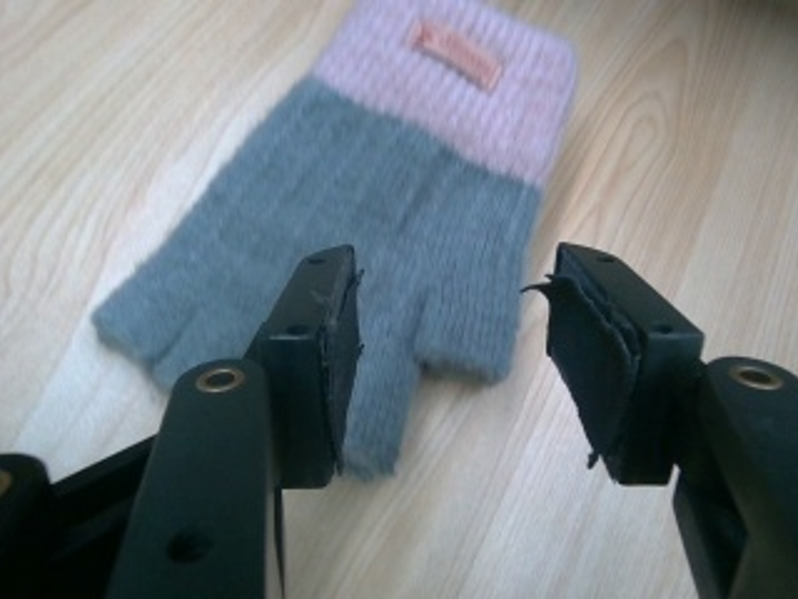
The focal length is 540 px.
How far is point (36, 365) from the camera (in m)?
0.158
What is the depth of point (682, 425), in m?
0.080
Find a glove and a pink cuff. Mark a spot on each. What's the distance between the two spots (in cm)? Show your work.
Glove: at (390, 163), depth ≈ 16.7 cm
Pink cuff: at (472, 78), depth ≈ 16.9 cm
Offset in the image plane ≈ 3.7 cm
Depth offset = 16.9 − 16.7 = 0.2 cm
Distance = √(offset in the image plane² + depth offset²) = √(3.7² + 0.2²) = 3.7 cm
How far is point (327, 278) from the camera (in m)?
0.095
